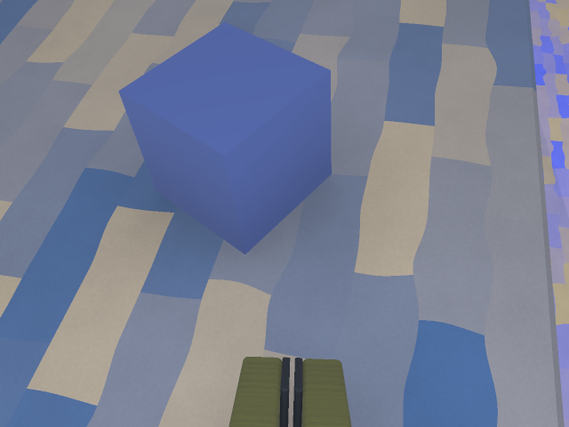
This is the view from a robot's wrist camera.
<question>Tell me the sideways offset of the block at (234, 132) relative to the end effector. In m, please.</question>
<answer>Left: 0.014m</answer>
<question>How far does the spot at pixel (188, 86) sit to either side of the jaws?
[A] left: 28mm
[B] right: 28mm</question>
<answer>[A]</answer>
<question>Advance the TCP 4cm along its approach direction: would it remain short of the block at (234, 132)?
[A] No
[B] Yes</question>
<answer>[A]</answer>
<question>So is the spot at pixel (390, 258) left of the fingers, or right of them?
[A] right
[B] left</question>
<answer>[A]</answer>
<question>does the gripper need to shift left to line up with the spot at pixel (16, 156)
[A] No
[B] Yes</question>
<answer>[B]</answer>
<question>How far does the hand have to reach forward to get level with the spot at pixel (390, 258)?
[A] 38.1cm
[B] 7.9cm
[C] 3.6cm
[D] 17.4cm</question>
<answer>[C]</answer>
